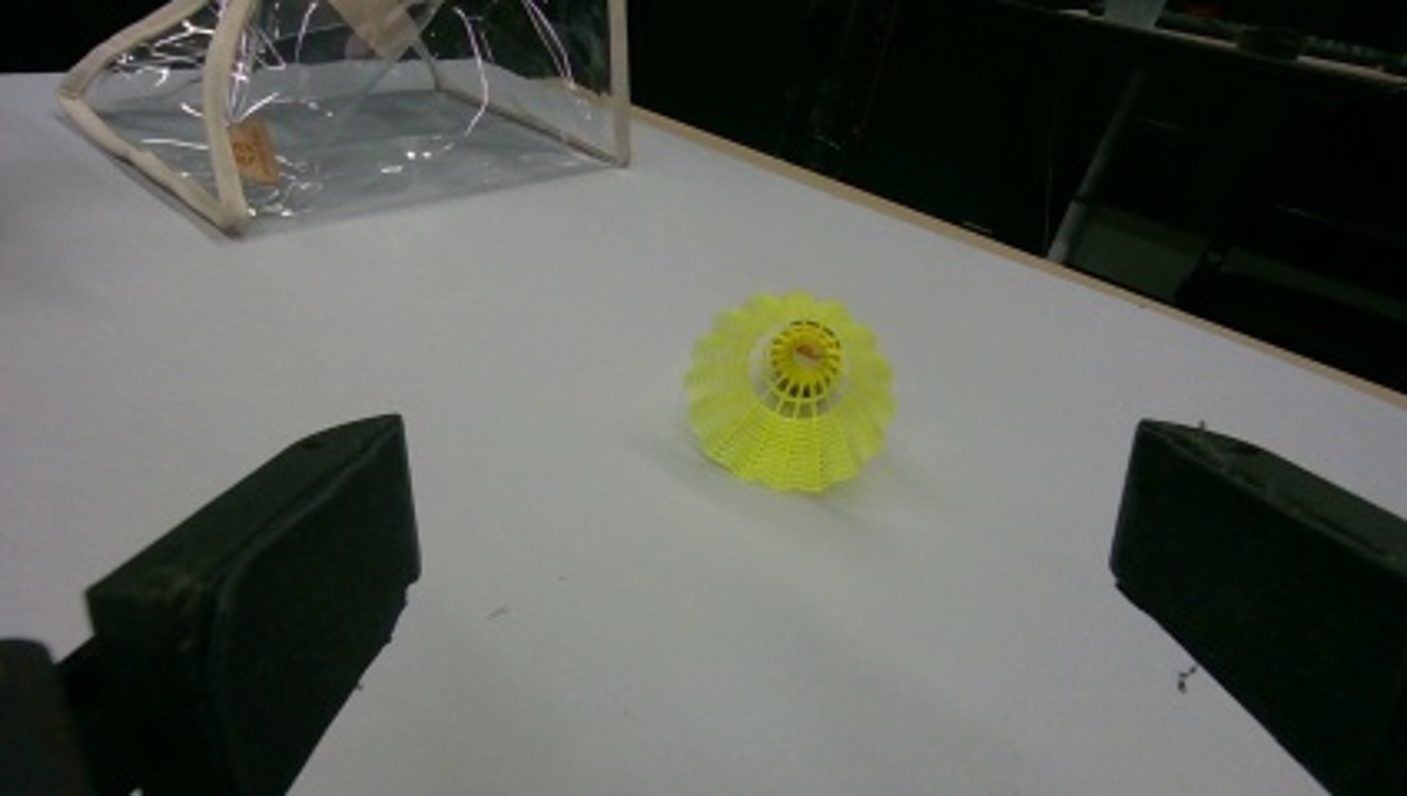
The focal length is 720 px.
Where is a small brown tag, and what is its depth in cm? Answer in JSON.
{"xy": [250, 140], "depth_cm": 33.8}
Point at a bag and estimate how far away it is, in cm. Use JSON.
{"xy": [290, 107], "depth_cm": 40.3}
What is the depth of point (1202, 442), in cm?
8.0
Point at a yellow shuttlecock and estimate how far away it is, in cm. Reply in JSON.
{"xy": [788, 376], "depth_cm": 25.7}
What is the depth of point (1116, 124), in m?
1.454
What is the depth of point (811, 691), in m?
0.176
